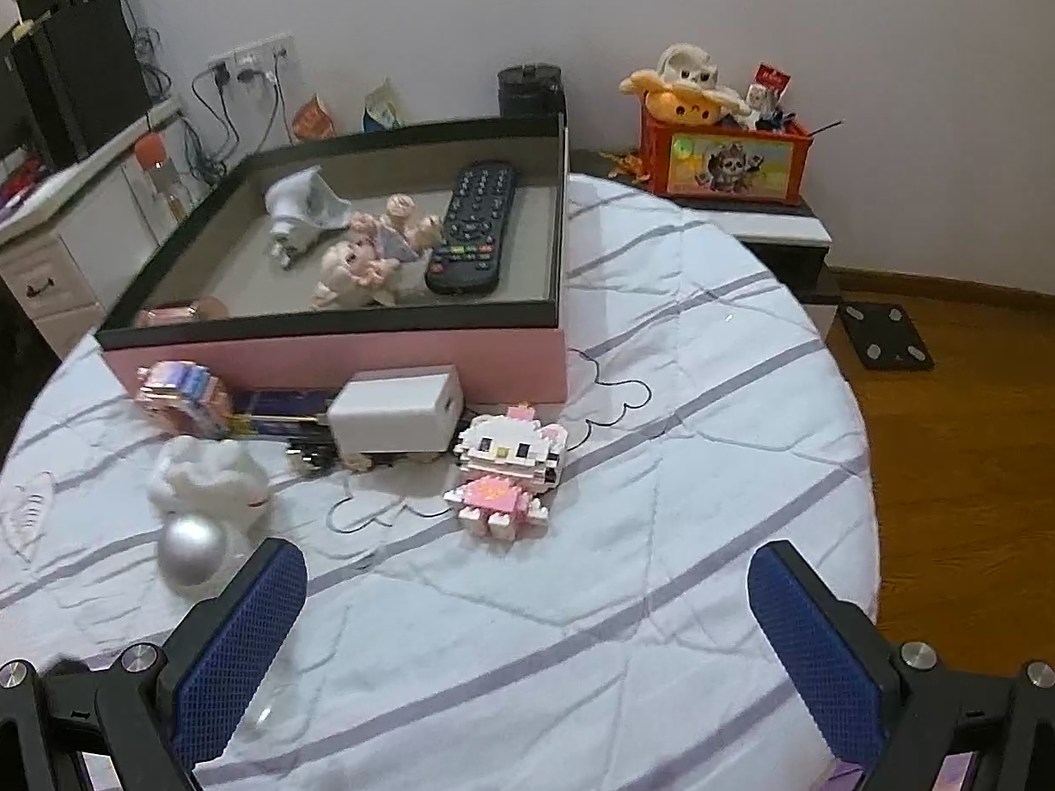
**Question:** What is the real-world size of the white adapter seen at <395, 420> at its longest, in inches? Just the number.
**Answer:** 2.4

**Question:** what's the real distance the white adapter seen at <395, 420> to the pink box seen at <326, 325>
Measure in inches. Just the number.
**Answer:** 2.3

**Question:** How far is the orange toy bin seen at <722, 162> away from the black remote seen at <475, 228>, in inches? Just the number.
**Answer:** 30.9

